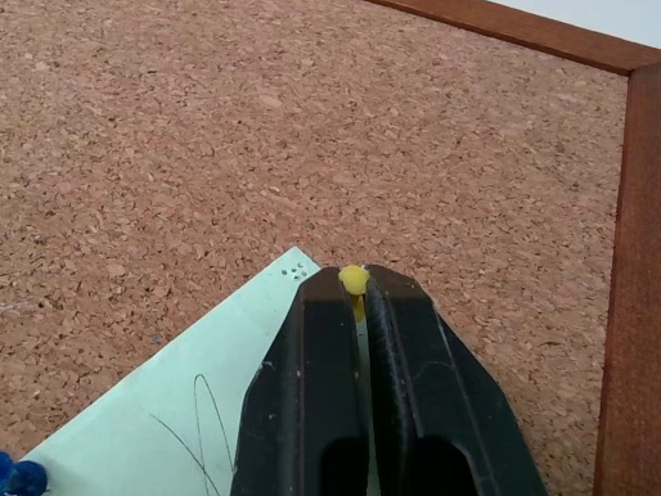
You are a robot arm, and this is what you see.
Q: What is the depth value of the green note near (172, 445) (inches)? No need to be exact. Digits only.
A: 3
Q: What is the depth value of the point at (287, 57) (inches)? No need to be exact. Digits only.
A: 6
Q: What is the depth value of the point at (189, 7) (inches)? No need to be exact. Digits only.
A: 6
